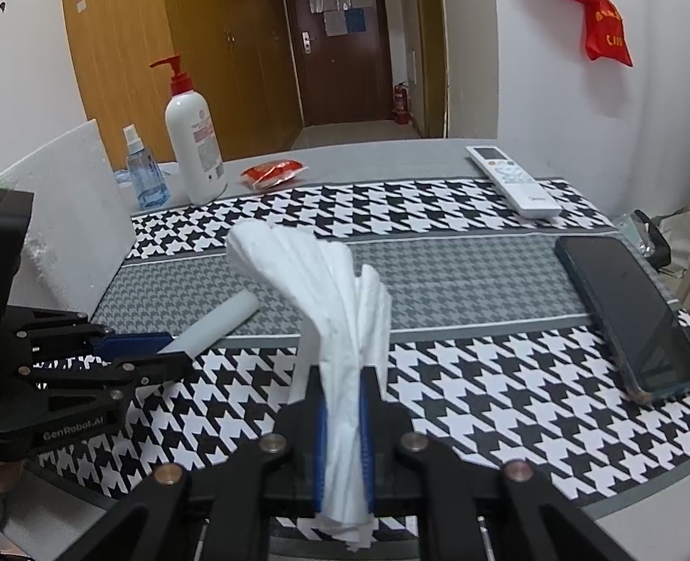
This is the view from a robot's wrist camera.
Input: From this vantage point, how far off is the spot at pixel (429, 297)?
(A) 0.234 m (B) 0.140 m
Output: (A) 0.234 m
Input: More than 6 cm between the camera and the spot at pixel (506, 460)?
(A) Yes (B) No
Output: (A) Yes
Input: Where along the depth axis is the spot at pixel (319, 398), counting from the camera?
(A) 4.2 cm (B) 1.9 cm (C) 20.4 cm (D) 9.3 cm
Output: (D) 9.3 cm
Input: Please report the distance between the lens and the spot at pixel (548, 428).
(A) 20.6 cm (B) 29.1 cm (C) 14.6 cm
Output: (C) 14.6 cm
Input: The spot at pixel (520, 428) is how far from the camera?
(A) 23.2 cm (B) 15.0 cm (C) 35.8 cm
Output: (B) 15.0 cm
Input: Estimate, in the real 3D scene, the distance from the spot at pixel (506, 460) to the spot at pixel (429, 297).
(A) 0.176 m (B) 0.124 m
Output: (B) 0.124 m
